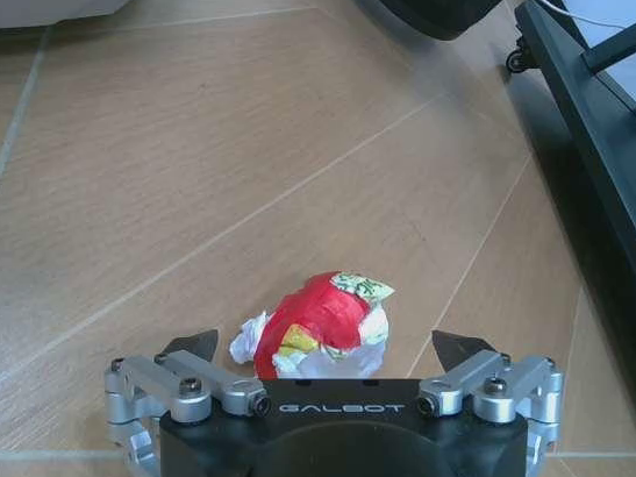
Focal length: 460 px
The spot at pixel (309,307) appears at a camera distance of 21.5 cm.
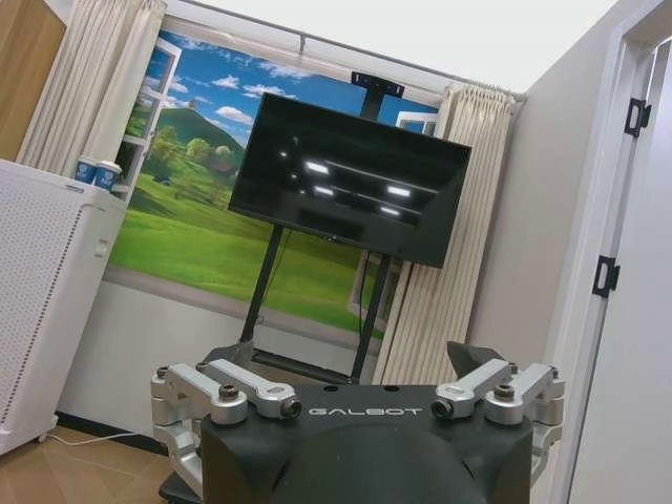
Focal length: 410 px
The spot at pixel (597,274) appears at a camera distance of 127.1 cm.
